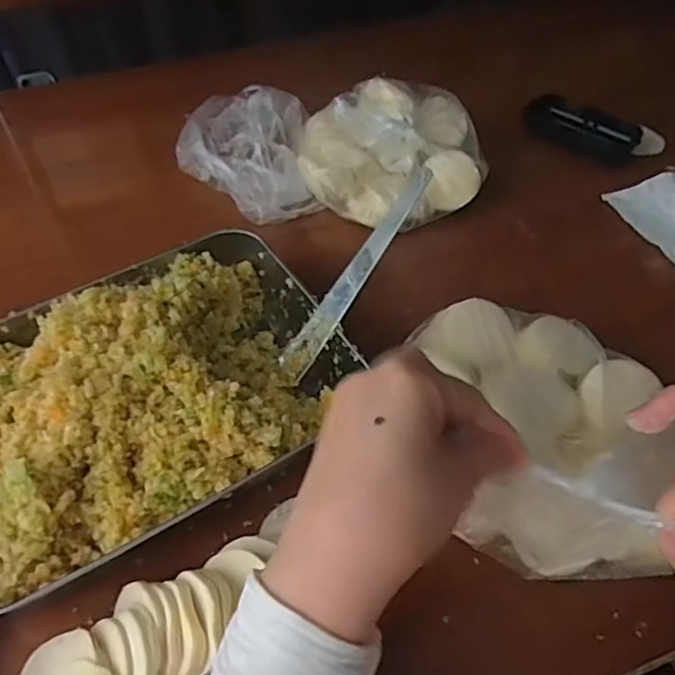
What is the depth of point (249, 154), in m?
0.545
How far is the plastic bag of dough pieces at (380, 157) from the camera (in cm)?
54.4
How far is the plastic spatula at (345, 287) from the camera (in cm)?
40.0
